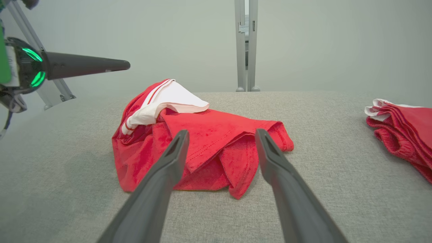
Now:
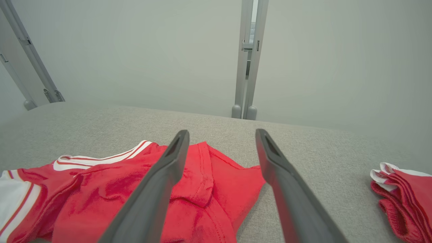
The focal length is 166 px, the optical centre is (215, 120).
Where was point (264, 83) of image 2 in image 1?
[263, 63]
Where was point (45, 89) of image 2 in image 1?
[61, 95]
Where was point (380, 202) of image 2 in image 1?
[375, 132]
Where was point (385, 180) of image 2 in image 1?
[378, 112]
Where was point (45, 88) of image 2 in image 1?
[61, 94]
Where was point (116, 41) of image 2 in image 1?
[123, 40]
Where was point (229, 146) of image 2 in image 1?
[234, 108]
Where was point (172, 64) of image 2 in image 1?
[176, 55]
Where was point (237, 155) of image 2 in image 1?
[242, 113]
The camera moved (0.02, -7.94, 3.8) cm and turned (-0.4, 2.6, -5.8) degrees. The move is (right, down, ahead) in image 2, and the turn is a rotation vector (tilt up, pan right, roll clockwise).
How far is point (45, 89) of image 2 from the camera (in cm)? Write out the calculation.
Same point in image 1: (61, 95)
Lens distortion: too large to triangulate
Estimated depth ≈ 86.7 cm
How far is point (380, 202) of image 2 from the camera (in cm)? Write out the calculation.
Same point in image 1: (375, 132)
Lens distortion: too large to triangulate
Estimated depth ≈ 23.2 cm
